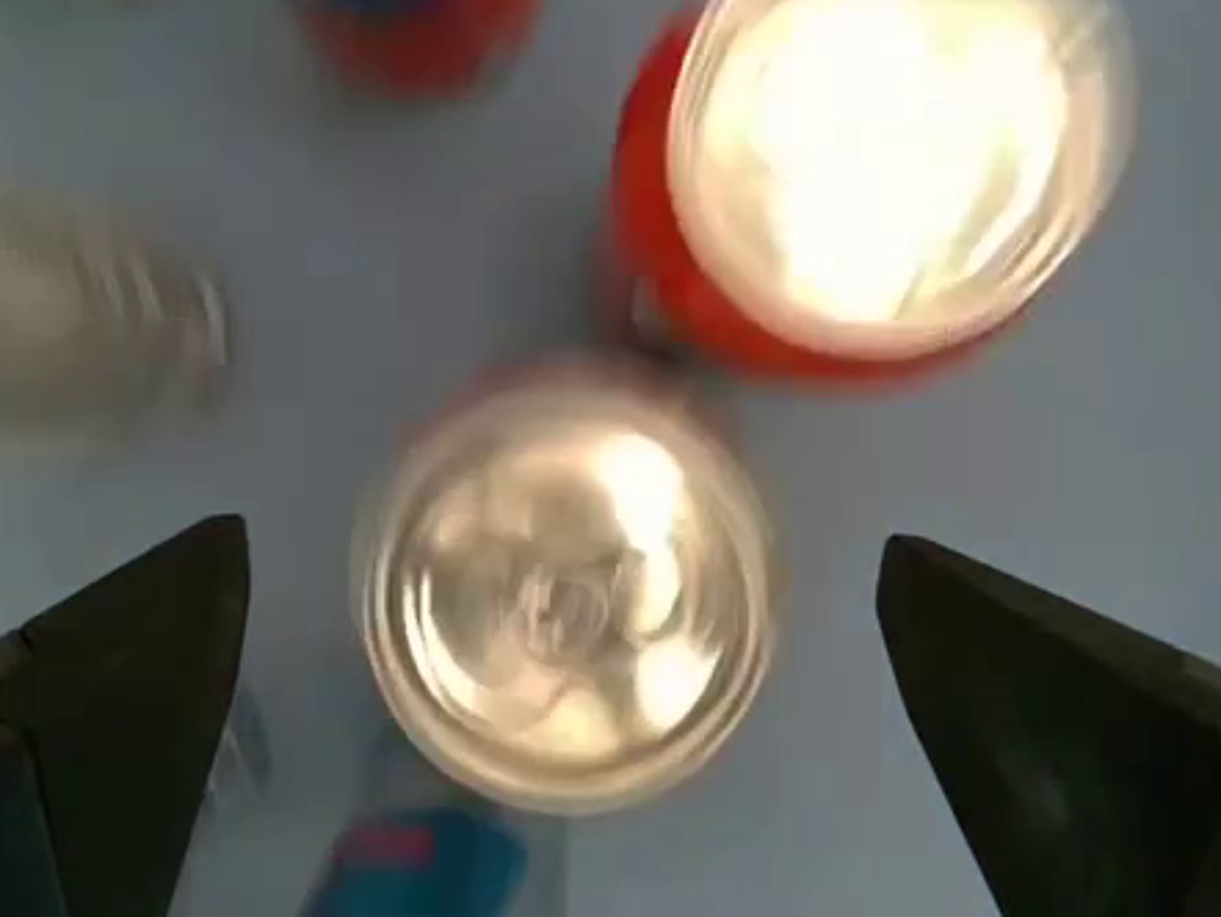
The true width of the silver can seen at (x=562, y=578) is 55 millimetres.
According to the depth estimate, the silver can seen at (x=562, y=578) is 115 millimetres from the camera.
